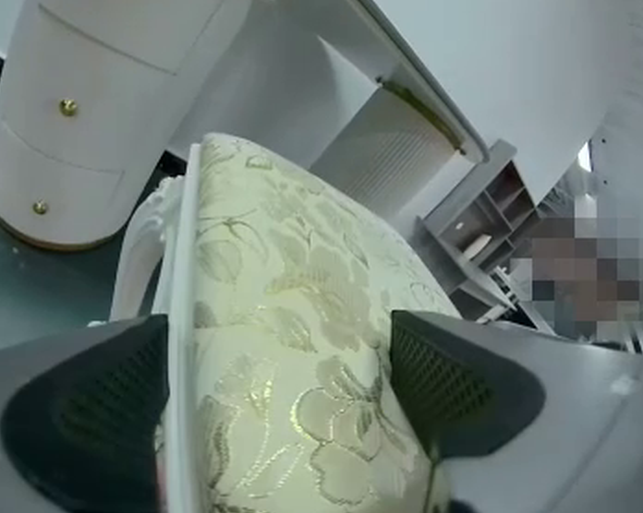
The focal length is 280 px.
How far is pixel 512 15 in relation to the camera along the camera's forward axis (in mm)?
894

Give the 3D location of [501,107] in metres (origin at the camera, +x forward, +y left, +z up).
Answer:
(1.252, -1.005, 0.736)

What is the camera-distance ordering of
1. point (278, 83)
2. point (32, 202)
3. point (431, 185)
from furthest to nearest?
1. point (431, 185)
2. point (278, 83)
3. point (32, 202)

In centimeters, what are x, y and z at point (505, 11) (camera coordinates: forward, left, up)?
(87.4, -92.0, 105.3)

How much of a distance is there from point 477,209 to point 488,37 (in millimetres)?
1060

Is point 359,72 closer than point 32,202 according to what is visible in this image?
No

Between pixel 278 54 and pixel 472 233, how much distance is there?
5.635 ft

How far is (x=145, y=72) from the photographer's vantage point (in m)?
0.33

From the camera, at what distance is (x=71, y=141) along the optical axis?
0.35 metres

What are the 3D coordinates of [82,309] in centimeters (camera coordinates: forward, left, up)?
(41.0, 42.3, -12.1)

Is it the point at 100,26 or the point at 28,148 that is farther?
the point at 28,148

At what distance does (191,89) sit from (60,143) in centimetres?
27.5

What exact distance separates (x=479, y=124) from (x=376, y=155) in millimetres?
1002

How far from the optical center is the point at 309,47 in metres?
0.79

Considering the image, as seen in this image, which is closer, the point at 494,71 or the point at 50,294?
the point at 50,294

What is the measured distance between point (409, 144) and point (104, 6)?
0.72m

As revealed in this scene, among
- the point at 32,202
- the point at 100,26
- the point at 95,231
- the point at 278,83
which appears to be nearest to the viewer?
the point at 100,26

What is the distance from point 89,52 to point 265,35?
2.195 ft

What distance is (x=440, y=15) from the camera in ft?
2.75

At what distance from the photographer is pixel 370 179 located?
740mm

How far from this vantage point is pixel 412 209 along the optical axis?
1594 mm

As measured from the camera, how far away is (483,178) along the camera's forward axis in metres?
1.46

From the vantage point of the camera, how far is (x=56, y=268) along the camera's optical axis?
16.51 inches
